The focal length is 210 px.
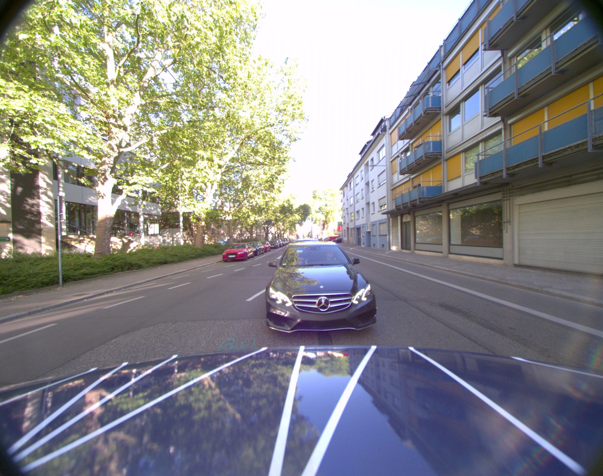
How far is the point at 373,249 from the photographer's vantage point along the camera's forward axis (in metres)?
24.1

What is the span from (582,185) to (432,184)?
802cm

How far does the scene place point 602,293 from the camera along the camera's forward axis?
543 cm

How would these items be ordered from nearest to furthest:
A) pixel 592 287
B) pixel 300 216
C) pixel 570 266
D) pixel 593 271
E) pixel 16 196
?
pixel 592 287, pixel 593 271, pixel 570 266, pixel 16 196, pixel 300 216

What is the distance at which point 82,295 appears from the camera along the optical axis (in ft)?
23.1

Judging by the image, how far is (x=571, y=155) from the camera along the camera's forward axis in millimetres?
5767

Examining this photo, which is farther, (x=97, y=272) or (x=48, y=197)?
(x=48, y=197)

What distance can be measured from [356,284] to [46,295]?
32.6ft

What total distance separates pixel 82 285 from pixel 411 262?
15801 mm

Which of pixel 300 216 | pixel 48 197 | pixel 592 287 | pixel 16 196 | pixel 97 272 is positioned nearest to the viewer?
pixel 592 287

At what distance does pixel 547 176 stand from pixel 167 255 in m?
19.4

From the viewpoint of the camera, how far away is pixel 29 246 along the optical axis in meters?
12.9

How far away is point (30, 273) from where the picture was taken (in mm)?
7153

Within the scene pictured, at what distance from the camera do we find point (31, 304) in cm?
613

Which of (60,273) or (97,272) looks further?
(97,272)

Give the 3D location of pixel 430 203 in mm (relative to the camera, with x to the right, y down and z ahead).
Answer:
(8009, -2328, 13298)

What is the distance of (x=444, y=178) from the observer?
1291 cm

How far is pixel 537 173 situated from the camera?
22.8 feet

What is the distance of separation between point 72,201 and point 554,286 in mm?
32213

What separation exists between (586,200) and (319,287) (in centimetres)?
926

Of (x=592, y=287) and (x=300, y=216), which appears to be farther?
(x=300, y=216)

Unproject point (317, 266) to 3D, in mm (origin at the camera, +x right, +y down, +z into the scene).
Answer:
(453, 764, 6324)

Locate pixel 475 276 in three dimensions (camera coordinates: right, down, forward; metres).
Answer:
(6.63, 1.40, 8.13)
